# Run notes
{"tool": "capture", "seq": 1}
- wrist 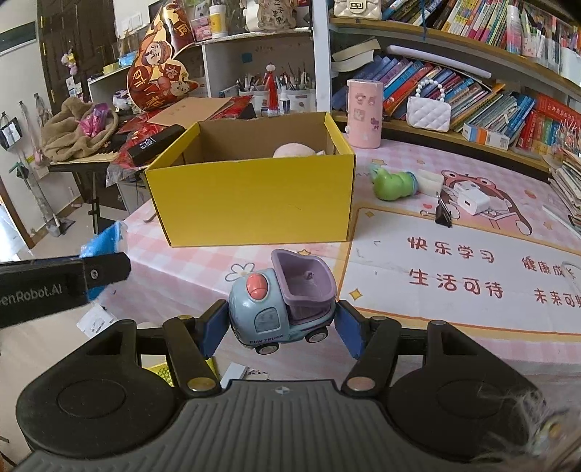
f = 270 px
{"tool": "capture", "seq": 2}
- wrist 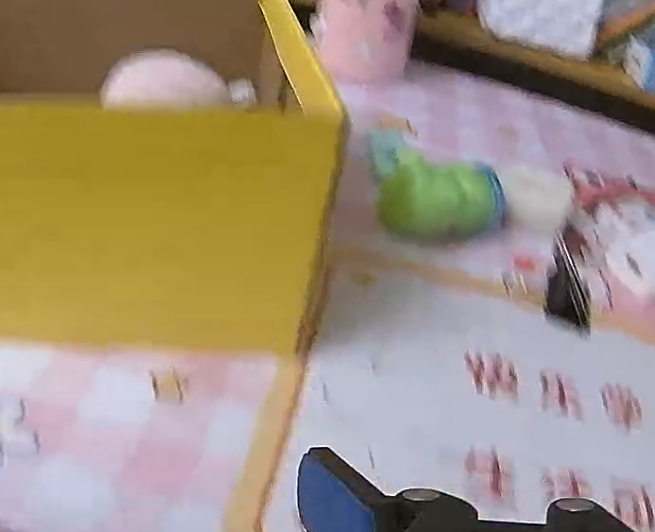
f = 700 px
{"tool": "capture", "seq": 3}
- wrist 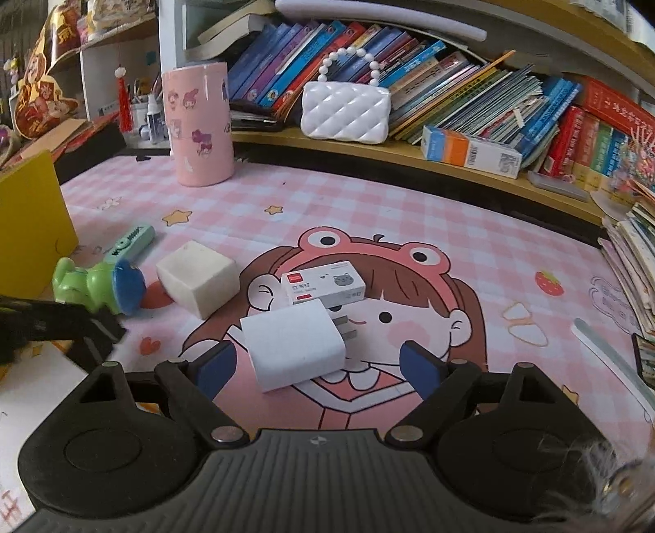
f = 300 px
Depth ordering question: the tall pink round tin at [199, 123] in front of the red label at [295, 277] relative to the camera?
No.
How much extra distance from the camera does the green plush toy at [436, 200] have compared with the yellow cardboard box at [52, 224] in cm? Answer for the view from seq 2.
14.3
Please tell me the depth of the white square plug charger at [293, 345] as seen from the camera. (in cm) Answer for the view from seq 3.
16.3
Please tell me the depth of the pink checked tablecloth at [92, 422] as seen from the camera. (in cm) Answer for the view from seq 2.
26.5
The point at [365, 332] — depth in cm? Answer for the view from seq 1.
9.3
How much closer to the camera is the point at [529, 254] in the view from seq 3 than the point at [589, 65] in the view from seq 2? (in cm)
41.4
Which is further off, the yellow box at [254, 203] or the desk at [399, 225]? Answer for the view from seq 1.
desk
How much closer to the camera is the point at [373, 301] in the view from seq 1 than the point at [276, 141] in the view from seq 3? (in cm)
17.0
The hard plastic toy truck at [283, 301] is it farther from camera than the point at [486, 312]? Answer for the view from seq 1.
No.
